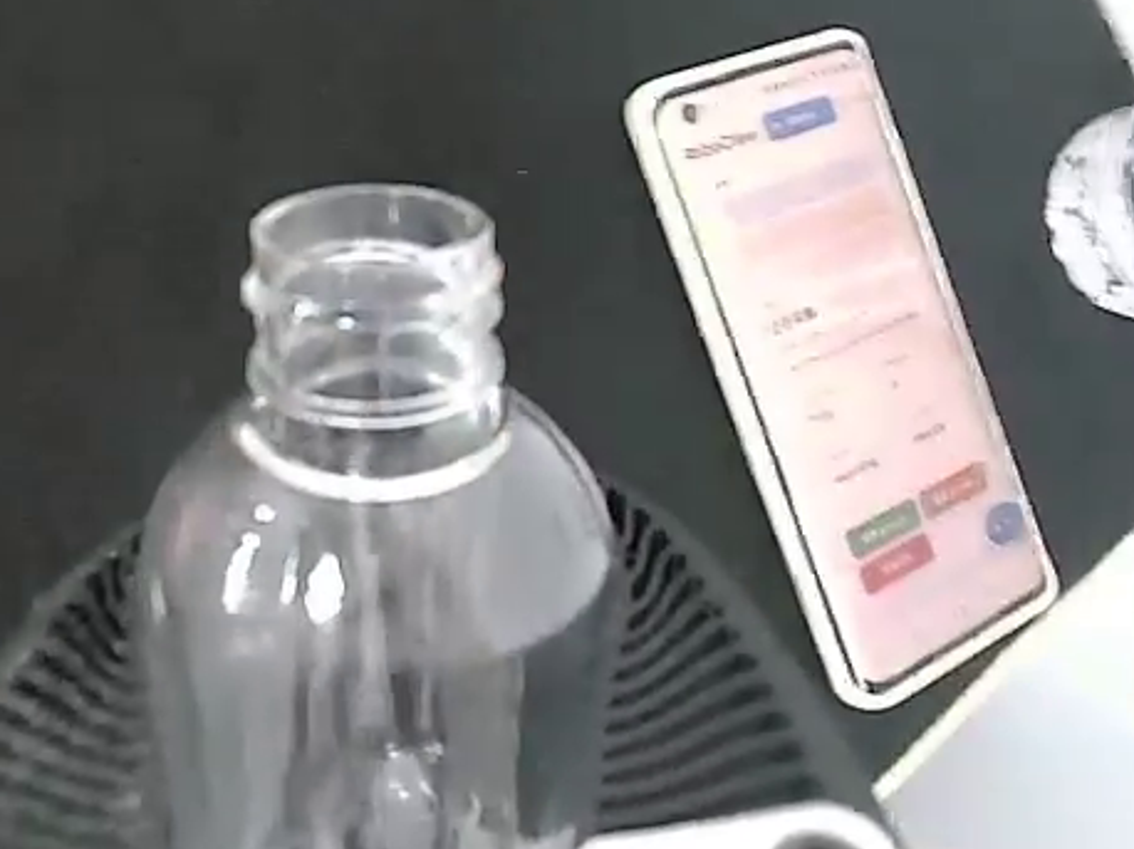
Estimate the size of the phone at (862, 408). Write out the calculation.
Physical size ≈ 16.5 cm
Edge pixels: (736, 55), (954, 666)
Apparent size = √((954 − 736)² + (666 − 55)²) = 649 px
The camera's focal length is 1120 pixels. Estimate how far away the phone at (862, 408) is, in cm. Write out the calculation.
Depth = focal length × physical size / apparent size = 1120 × 16.5 / 649 = 28.5 cm
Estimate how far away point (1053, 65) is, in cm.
32.4
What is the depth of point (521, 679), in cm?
9.8
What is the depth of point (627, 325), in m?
0.27
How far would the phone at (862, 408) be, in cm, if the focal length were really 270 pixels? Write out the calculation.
Depth = focal length × physical size / apparent size = 270 × 16.5 / 649 = 6.9 cm
